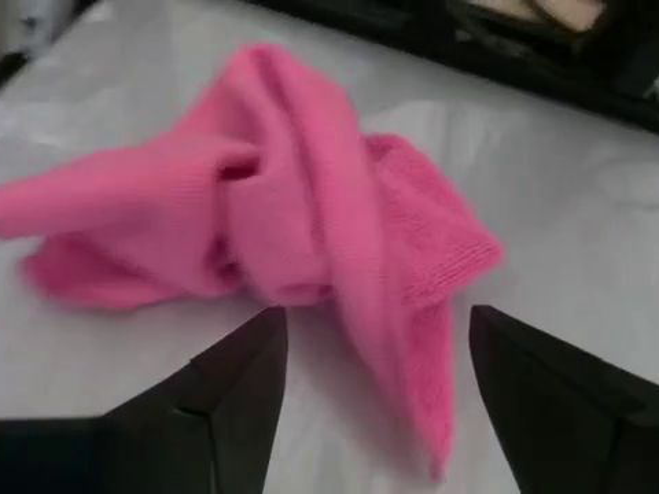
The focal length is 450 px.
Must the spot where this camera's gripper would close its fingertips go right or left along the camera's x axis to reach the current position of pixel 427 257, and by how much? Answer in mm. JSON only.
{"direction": "right", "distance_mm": 26}

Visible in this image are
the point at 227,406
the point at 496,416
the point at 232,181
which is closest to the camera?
the point at 227,406

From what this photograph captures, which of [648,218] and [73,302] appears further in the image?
[648,218]

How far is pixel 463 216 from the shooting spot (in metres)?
0.190

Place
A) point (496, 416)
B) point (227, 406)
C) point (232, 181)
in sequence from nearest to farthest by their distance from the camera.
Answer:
point (227, 406)
point (496, 416)
point (232, 181)

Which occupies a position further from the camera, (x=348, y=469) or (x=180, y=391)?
(x=348, y=469)

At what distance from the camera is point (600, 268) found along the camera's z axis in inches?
9.14

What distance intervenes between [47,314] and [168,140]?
0.270ft

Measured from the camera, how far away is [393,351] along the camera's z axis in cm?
15.0

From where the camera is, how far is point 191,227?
14.4cm

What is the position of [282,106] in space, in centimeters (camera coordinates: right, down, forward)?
(-1.8, -5.4, 17.1)

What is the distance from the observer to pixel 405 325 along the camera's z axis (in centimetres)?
15.6

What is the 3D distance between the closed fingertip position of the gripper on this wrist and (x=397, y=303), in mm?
46

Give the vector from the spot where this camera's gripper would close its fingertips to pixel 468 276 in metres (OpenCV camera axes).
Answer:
(0.042, -0.007, 0.062)

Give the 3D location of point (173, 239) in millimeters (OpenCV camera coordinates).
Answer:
(-52, -2, 147)

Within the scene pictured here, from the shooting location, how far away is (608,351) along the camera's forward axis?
206 millimetres

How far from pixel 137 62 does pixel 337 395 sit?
0.693 ft

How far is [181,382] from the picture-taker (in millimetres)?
67

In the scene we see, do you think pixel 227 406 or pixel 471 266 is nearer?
pixel 227 406

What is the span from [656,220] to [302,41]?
0.246 m

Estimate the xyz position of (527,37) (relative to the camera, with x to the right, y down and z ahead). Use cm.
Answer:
(14.4, -15.2, 31.6)

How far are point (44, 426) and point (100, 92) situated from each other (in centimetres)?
24.1

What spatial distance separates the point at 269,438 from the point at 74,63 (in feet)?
0.785

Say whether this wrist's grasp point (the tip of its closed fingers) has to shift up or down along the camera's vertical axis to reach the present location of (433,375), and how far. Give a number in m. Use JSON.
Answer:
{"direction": "down", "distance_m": 0.029}

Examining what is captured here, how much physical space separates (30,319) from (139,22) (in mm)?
193

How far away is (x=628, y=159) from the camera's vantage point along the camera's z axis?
286mm

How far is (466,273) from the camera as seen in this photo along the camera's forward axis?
0.559ft
